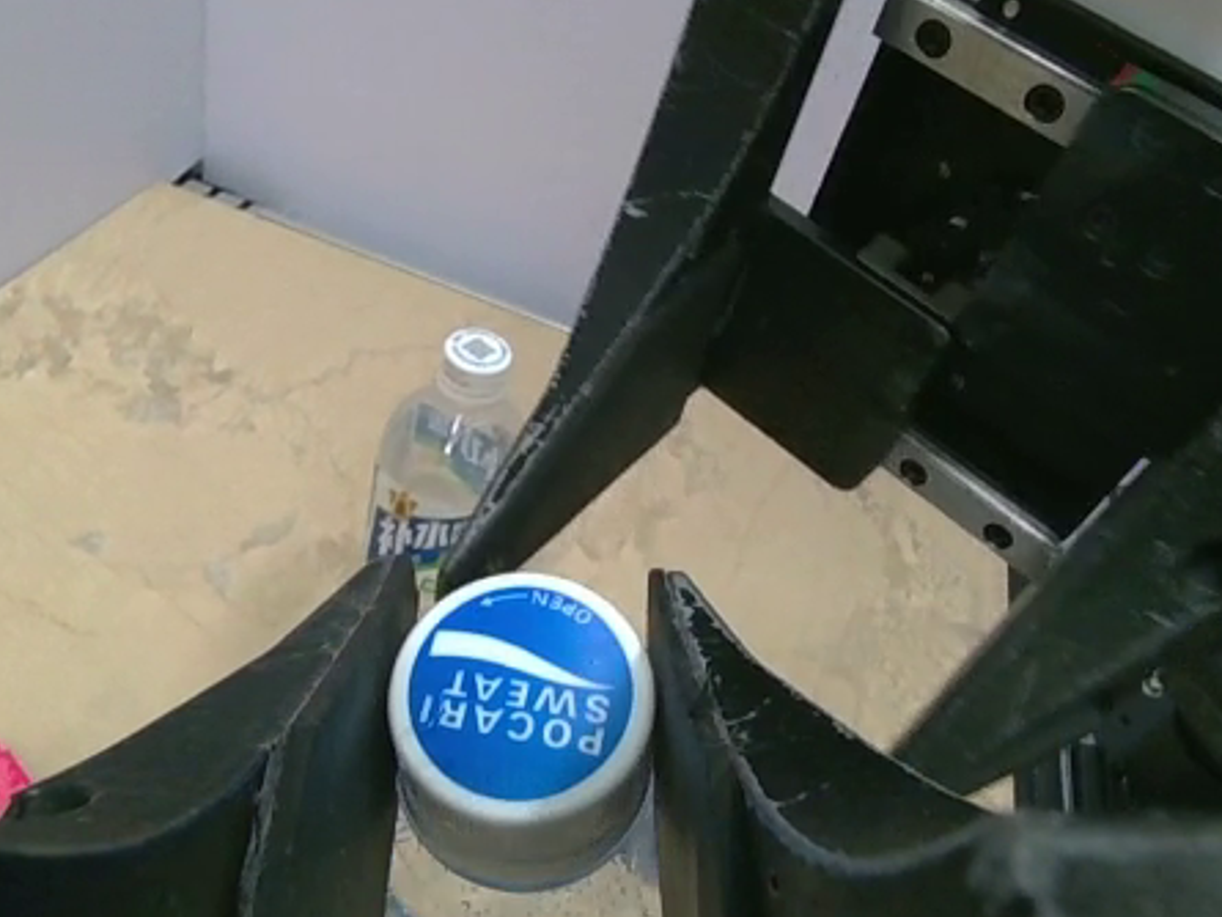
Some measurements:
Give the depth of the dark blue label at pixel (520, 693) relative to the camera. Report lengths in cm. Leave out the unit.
11.8
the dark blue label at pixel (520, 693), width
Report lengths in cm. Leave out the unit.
2.4
